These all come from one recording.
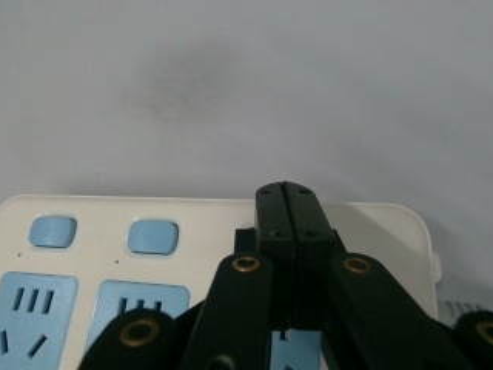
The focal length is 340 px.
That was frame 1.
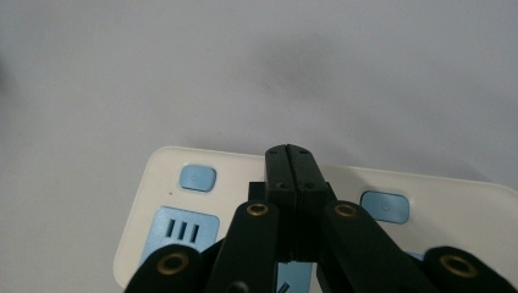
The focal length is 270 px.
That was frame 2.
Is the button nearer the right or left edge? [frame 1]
Left
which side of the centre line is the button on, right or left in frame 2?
Right
